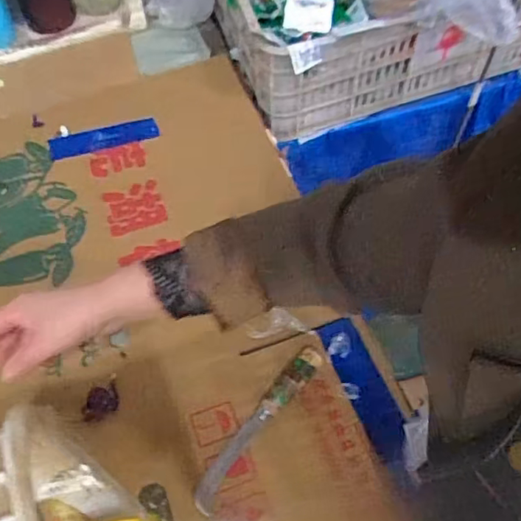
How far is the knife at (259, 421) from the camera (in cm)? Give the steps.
Edge pixels: (315, 348), (199, 510)
True span across the line of sight ≈ 21.2 cm
Span in pixels = sqrt((315 - 199)^2 + (510 - 348)^2) = 199 px
Focal length ≈ 550 px
Depth = focal length * true span / span in pixels = 550 * 21.2 / 199 = 58.6 cm
